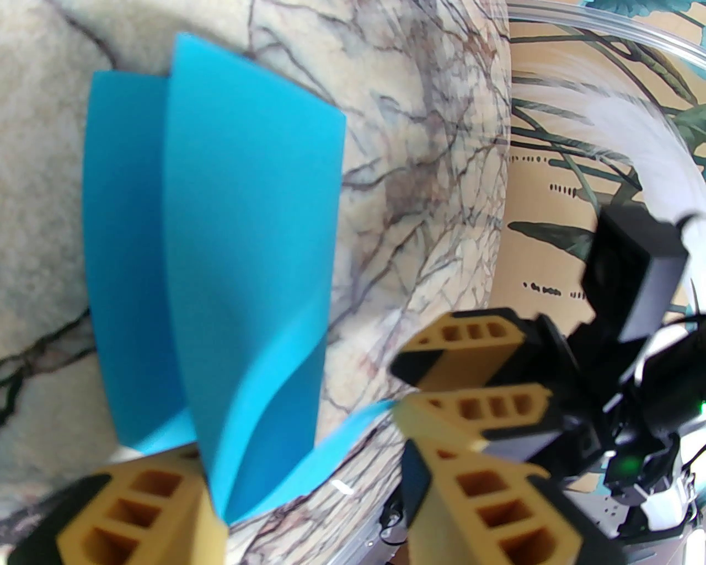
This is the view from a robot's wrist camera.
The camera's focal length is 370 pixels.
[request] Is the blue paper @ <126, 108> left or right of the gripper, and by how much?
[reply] 3.8 cm to the left
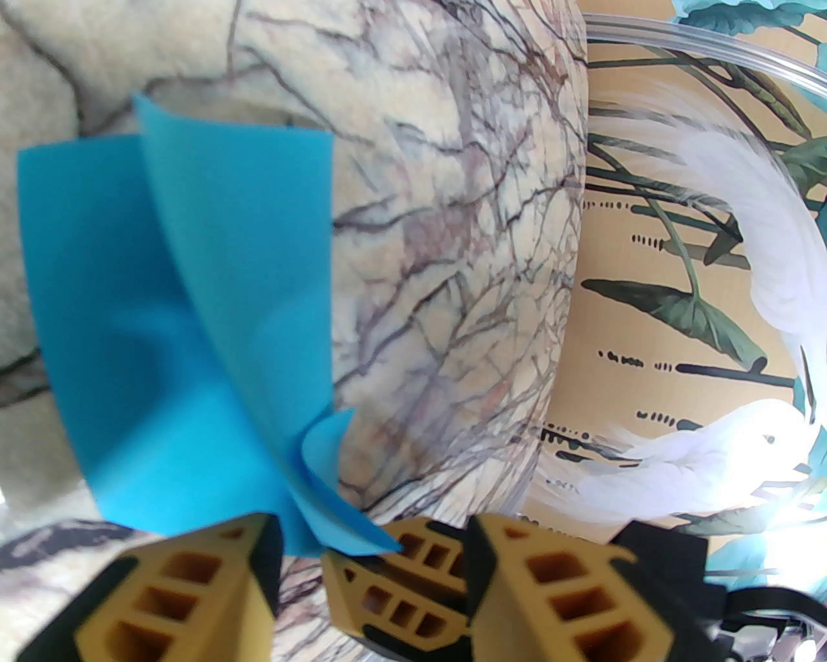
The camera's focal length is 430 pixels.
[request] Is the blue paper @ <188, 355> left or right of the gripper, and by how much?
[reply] 4.3 cm to the left
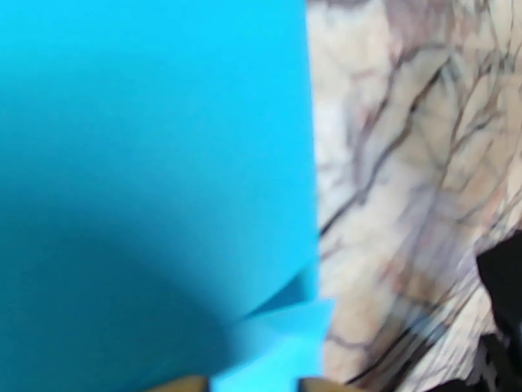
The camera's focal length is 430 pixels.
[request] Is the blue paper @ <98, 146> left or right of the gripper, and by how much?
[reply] 2.0 cm to the left
